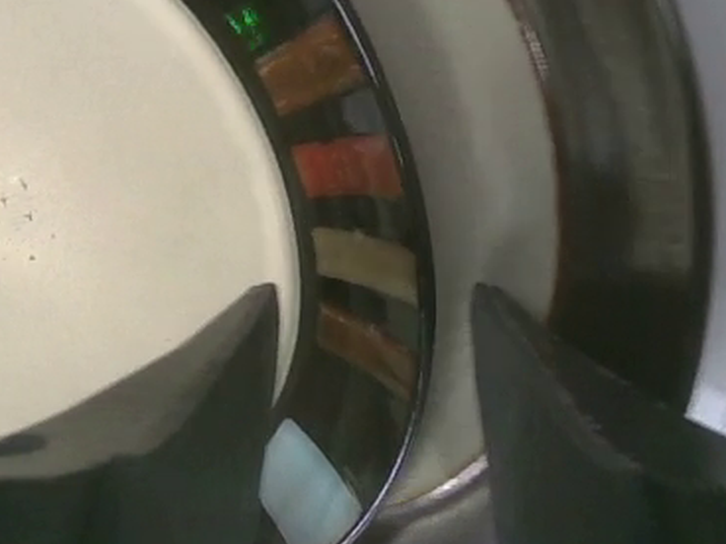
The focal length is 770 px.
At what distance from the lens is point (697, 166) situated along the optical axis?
4.56 inches

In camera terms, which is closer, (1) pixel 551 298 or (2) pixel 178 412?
(2) pixel 178 412

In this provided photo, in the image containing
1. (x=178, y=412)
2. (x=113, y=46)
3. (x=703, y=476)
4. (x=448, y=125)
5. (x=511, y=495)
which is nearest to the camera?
(x=703, y=476)

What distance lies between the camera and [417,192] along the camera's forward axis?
138mm

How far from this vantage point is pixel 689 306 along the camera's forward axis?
4.86 inches

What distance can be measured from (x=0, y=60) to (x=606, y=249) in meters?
0.137

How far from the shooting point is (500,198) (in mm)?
134

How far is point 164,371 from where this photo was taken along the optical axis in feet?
0.336

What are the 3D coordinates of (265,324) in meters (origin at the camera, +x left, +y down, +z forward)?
(0.017, 0.009, 0.137)

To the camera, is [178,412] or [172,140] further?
[172,140]

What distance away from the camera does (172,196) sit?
0.166 metres

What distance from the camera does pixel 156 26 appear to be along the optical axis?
15.0cm

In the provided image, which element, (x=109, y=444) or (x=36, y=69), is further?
(x=36, y=69)

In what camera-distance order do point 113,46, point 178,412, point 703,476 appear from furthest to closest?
1. point 113,46
2. point 178,412
3. point 703,476

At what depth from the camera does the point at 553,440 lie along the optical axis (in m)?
0.085

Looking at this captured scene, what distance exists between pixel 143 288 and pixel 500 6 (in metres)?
0.106

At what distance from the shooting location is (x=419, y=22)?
0.129m

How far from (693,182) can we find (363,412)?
0.077m

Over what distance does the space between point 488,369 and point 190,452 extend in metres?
0.061

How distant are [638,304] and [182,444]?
0.079 m

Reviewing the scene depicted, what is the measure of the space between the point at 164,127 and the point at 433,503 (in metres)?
0.096

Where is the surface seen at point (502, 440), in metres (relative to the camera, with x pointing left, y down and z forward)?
(-0.022, 0.026, 0.120)

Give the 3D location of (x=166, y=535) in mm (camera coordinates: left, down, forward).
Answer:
(20, 27, 80)
